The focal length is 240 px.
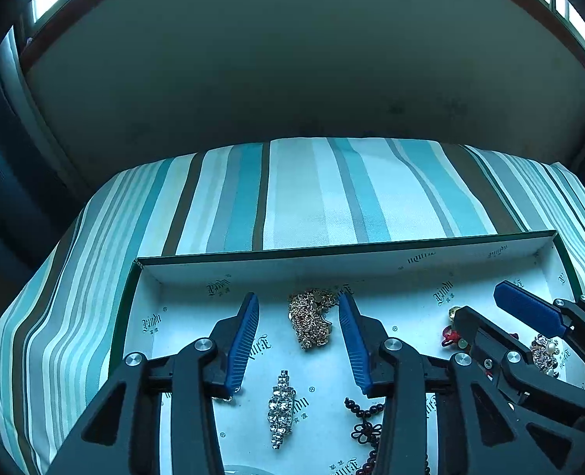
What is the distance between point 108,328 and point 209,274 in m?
0.12

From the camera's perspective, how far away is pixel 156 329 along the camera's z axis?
0.14 m

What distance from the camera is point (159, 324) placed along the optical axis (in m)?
0.14

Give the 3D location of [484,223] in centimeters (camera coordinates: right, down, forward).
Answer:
(18.2, -1.4, 17.3)

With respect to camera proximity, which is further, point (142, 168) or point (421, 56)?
point (421, 56)

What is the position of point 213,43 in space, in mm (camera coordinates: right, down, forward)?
(-147, -356, 313)

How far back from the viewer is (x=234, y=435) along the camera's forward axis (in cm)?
9.7

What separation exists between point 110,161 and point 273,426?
69.3cm

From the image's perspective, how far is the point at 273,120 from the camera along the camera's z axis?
1.534ft

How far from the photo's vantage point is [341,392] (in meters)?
0.11

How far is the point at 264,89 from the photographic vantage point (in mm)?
408

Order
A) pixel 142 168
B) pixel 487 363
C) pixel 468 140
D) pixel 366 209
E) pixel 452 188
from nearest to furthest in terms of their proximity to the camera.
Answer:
pixel 487 363 < pixel 366 209 < pixel 452 188 < pixel 142 168 < pixel 468 140

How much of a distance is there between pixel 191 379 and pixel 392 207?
0.18m

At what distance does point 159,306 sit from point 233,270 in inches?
2.60

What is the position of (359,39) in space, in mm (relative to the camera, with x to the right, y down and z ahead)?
(120, -369, 317)

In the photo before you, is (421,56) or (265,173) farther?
(421,56)

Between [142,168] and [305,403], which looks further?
[142,168]

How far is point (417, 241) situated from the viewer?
11.9 centimetres

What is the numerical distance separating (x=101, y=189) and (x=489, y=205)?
1.679ft

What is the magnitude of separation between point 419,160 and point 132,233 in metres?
0.33

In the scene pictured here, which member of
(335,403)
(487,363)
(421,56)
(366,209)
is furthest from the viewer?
(421,56)

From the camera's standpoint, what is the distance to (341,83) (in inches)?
15.75

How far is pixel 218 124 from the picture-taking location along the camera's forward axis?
0.47 metres
